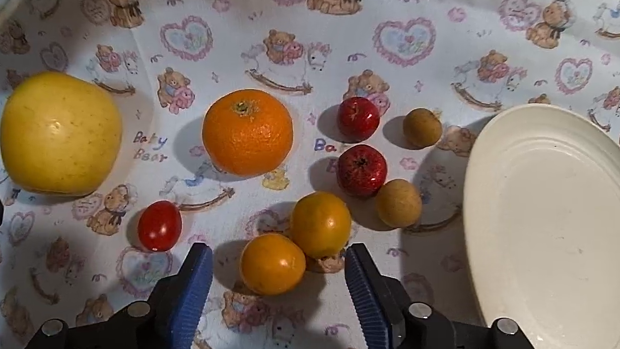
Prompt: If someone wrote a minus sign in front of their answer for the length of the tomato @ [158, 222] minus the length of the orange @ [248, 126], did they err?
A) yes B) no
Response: B)

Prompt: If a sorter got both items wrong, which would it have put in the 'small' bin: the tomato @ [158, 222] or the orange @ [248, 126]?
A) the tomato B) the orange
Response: B)

